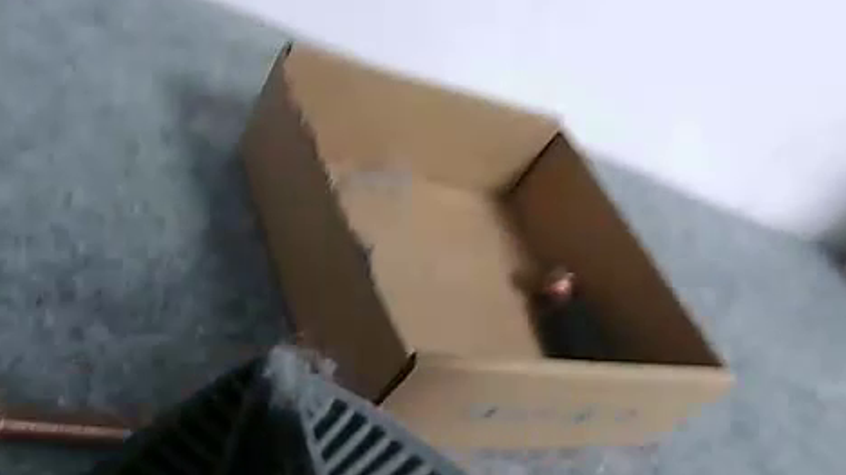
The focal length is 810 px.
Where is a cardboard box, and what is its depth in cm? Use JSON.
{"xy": [416, 203], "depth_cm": 38.0}
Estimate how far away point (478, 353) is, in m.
0.32
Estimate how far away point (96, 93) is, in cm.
33.1
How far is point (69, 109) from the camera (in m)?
0.32
